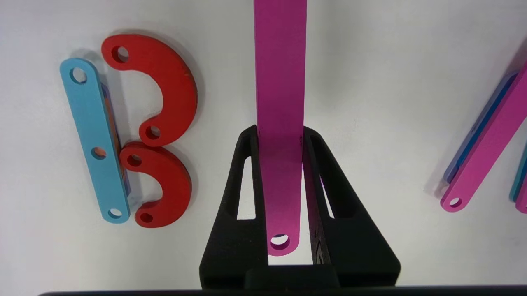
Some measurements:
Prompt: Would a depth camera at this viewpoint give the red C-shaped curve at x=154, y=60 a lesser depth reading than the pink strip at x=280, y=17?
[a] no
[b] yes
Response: [a]

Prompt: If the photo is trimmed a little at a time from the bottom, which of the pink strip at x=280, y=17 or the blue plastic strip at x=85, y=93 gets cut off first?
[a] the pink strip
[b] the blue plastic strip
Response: [b]

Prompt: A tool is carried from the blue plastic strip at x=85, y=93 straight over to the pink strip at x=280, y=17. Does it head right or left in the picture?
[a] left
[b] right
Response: [b]

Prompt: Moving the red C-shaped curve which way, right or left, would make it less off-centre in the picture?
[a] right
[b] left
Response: [a]

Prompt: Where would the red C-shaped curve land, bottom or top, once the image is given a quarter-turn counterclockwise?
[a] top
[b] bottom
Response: [b]

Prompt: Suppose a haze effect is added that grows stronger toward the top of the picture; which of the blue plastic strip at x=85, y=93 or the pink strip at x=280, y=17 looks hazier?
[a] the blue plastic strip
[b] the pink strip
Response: [b]

